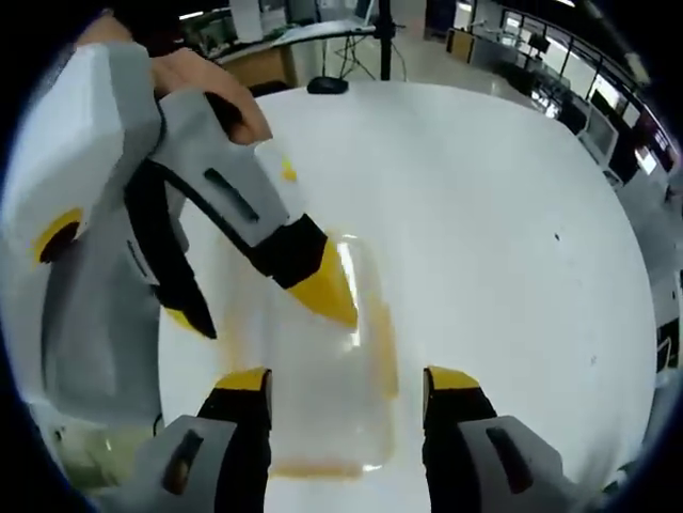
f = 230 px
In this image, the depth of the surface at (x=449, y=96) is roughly 40.9 cm.
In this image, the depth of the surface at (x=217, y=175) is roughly 6.2 cm.
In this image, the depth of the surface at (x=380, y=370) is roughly 19.4 cm.
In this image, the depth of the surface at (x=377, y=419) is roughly 17.4 cm.
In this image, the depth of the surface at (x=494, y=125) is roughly 36.0 cm.
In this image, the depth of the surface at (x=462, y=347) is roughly 19.6 cm.
